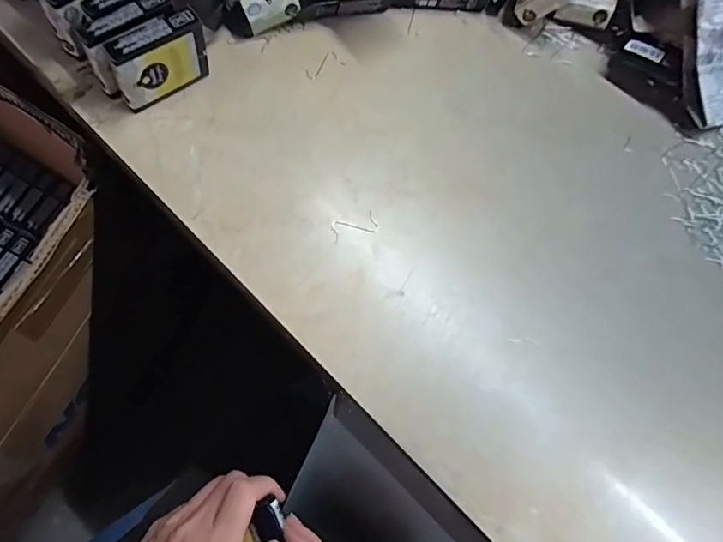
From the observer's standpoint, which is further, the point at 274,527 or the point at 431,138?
the point at 431,138

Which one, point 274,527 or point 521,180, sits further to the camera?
point 521,180

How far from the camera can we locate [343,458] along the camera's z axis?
1.201 ft

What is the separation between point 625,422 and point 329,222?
245 mm

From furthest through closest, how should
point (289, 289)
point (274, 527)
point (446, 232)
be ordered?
point (446, 232)
point (289, 289)
point (274, 527)

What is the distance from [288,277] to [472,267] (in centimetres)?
13.6

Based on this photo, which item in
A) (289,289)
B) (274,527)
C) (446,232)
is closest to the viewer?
(274,527)

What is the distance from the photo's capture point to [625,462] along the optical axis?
1.175 ft

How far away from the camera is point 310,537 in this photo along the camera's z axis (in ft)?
1.038

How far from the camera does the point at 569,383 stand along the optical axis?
1.210 feet

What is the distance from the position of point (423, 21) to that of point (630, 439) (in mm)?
379

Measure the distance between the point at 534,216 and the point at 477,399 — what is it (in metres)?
0.151

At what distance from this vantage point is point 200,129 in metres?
0.396

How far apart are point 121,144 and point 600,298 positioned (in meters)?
0.380

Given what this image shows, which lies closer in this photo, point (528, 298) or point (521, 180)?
point (528, 298)

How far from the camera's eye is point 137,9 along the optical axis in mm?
358

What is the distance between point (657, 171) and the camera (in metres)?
0.449

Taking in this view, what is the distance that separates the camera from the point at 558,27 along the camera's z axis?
492 millimetres

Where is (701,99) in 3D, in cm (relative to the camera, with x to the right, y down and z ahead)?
(27.0, -13.8, 44.9)

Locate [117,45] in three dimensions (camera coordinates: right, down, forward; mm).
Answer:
(-174, -161, 343)

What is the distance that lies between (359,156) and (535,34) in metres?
0.214

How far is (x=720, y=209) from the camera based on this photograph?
0.443 metres

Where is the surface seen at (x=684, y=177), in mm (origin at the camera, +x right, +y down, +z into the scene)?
(259, -76, 450)
